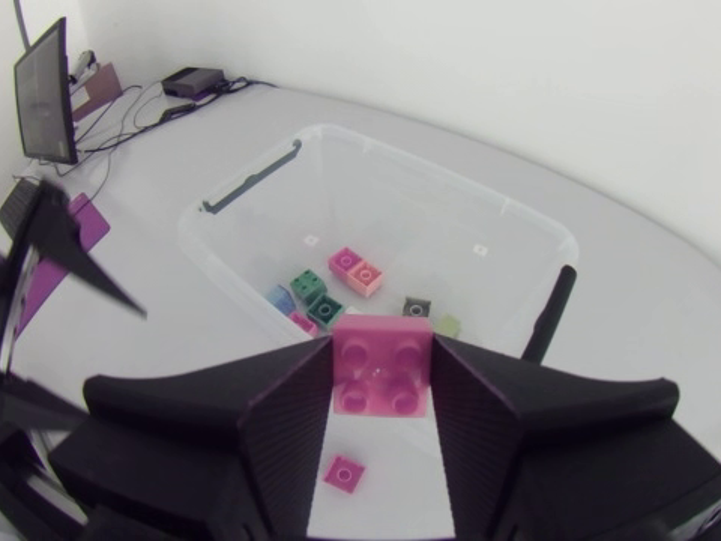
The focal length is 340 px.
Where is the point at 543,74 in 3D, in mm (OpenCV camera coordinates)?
(300, -326, 441)

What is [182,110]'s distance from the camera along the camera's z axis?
0.782 meters

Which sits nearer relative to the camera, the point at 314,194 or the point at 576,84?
the point at 314,194

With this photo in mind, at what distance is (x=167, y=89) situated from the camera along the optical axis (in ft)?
2.887

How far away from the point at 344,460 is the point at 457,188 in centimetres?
26.4

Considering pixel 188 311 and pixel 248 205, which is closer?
pixel 248 205

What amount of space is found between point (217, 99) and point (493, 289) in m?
0.885

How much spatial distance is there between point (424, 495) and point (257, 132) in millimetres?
704

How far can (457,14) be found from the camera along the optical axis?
1.471 ft

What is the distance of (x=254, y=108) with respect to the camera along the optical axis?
749 mm

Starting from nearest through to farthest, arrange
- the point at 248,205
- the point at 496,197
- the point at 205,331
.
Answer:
the point at 496,197 → the point at 248,205 → the point at 205,331

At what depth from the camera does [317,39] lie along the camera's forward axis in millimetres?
649

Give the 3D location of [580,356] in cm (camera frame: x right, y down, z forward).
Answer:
(26.0, 10.8, 33.8)

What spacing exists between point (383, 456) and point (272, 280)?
0.791ft

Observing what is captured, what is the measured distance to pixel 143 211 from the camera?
54.3 cm

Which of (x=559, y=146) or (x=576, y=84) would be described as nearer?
(x=576, y=84)

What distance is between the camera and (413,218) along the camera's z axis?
330 mm

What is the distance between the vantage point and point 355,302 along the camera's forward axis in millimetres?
405

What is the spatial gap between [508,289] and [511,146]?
1.340 feet

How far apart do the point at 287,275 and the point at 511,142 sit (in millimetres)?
475

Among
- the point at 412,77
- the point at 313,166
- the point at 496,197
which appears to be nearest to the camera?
the point at 496,197

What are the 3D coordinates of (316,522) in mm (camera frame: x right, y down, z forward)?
(-47, 241, 261)

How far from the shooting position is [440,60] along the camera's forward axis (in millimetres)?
537
